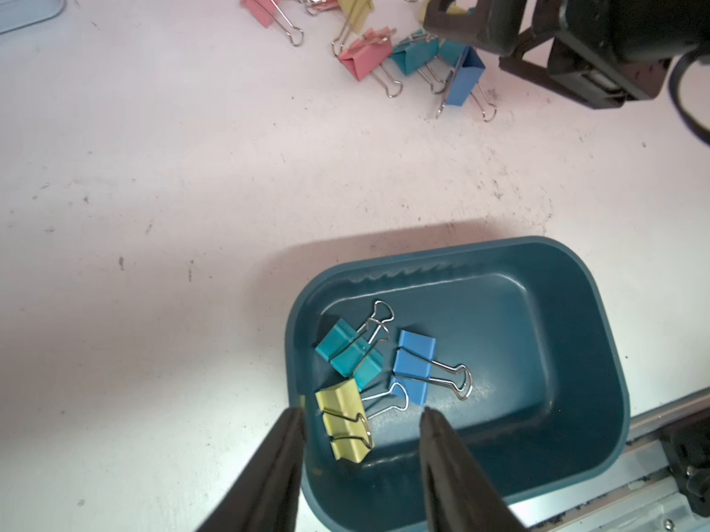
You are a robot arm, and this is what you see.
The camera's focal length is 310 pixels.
> How much more forward travel do the fingers need to be level with the storage box located at (582, 279)?
1) 5.2 cm 2) 14.8 cm 3) 25.0 cm 4) 8.7 cm
2)
> Looking at the gripper, is the storage box located at (582, 279) off to its left or its right?
1) left 2) right
2)
